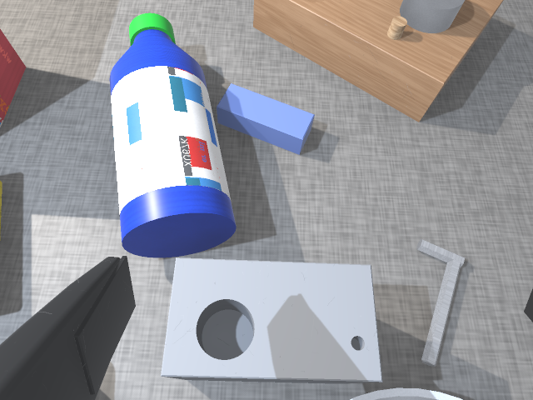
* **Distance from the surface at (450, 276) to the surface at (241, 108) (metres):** 0.167 meters
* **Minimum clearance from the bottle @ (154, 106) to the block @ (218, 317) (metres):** 0.024 meters
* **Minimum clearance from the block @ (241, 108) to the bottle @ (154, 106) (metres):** 0.006 meters
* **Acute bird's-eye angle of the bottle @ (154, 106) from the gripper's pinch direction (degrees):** 76 degrees
